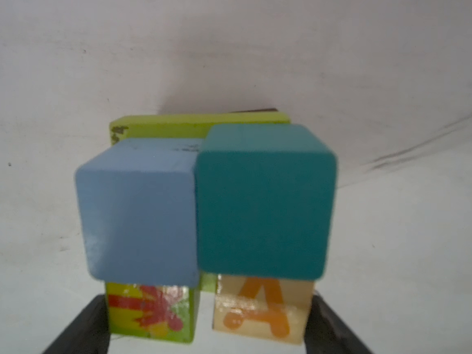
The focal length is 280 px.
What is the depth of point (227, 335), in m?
0.169
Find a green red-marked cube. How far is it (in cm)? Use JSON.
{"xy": [150, 314], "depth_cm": 8.7}
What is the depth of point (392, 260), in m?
0.142
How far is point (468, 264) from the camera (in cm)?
13.8
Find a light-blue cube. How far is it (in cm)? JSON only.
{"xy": [138, 214], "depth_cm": 6.6}
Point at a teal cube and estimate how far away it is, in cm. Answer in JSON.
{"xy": [264, 202], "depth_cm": 6.1}
